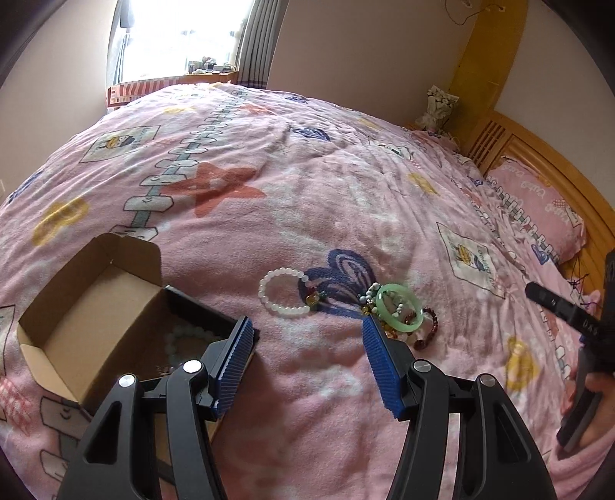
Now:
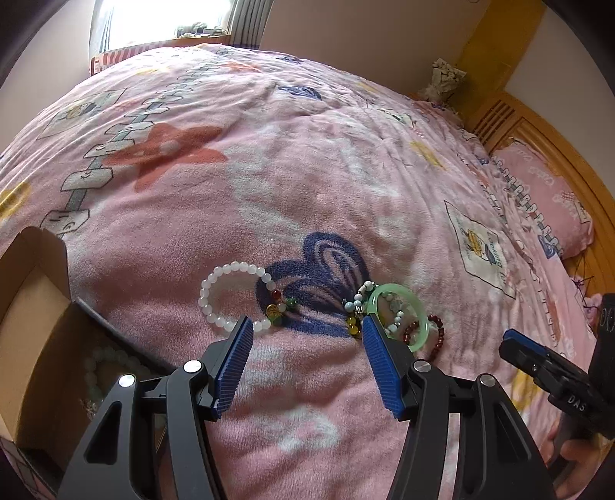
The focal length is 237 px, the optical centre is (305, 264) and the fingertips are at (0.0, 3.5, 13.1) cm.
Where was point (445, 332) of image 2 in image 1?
[439, 321]
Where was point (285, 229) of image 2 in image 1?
[315, 247]
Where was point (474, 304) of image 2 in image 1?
[463, 300]
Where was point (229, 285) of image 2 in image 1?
[279, 283]
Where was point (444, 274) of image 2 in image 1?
[435, 278]
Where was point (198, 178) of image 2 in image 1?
[247, 209]
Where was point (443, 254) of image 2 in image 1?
[434, 263]
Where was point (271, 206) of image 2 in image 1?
[303, 231]
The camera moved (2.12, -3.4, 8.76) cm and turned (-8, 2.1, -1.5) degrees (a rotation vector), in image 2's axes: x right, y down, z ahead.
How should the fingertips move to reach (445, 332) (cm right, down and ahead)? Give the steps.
In image 1: (439, 321)
Lens distortion: large, but it mostly cancels out here
Without the rotation = (439, 321) rotated by (8, -2.1, 1.5) degrees = (424, 289)
Shift in y = 289 - 332 = -43 px
Pixels from centre = 289 - 264 = 25 px
Depth = (focal length * move down - pixels from centre * move ahead) / shift = (237 * (-3.4) - 25 * 8.76) / (-43) = (-805.8 - 219) / (-43) = -1024.8 / (-43) = 23.8 cm
Right of the camera ~ 16.7 cm
Down from the camera ~ 8.0 cm
From the fingertips = (right, down, depth) - fingertips = (16.7, 8.0, 23.8) - (0.0, 3.5, 13.1) = (16.7, 4.5, 10.7) cm
Would closing now pinch that exact spot? no
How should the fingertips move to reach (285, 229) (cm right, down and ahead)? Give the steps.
In image 1: (315, 247)
Lens distortion: small
Without the rotation = (315, 247) rotated by (8, -2.1, 1.5) degrees = (307, 213)
Shift in x = 307 - 285 = 22 px
Pixels from centre = 307 - 305 = 2 px
Depth = (focal length * move right - pixels from centre * move ahead) / shift = (237 * 2.12 - 2 * 8.76) / 22 = (502.44 - 17.52) / 22 = 484.92 / 22 = 22.0 cm
Right of the camera = (x - centre x) * depth / focal length = (285 - 305) * 22.0 / 237 = -1.9 cm
Down from the camera = (y - centre y) * depth / focal length = (229 - 264) * 22.0 / 237 = -3.2 cm
From the fingertips = (right, down, depth) - fingertips = (-1.9, -3.2, 22.0) - (0.0, 3.5, 13.1) = (-1.9, -6.7, 8.9) cm
Would closing now pinch that exact spot? no
